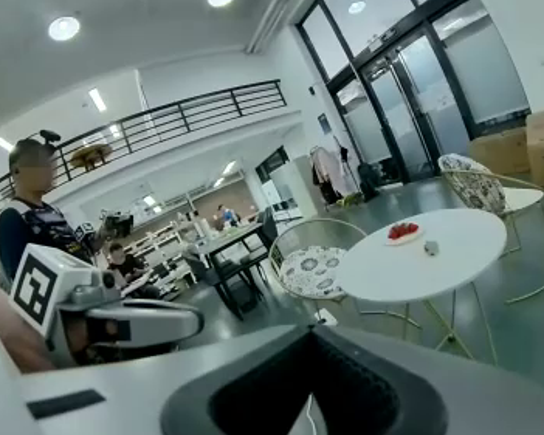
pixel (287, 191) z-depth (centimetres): 611
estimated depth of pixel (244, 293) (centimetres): 259
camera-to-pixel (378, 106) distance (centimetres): 401
